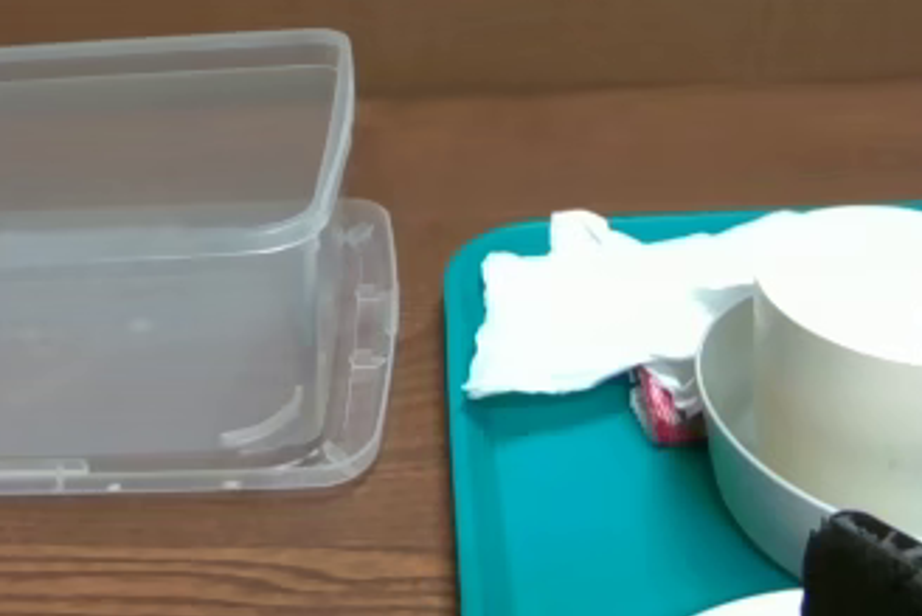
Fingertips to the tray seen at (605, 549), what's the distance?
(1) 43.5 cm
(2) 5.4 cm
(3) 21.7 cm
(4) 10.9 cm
3

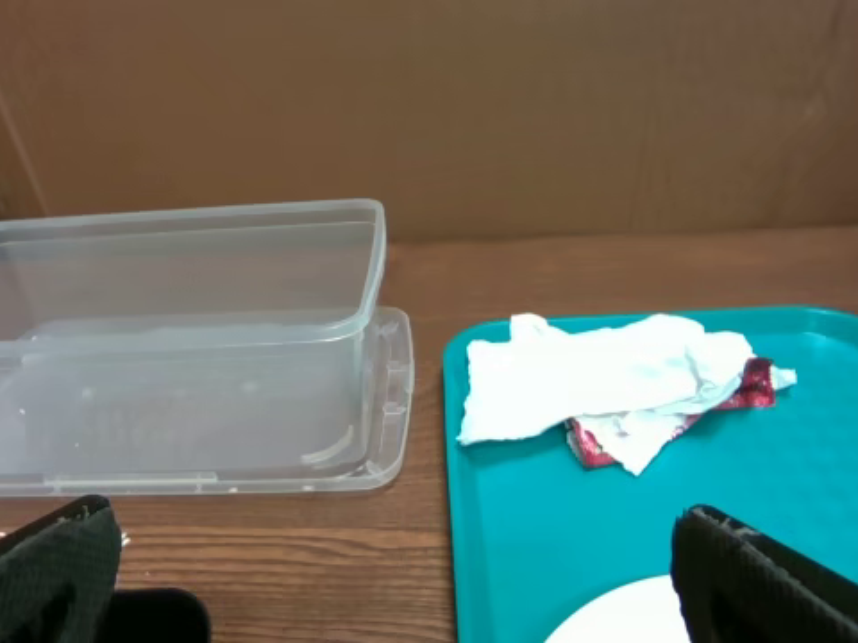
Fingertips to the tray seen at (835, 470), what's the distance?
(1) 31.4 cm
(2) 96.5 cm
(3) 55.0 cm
1

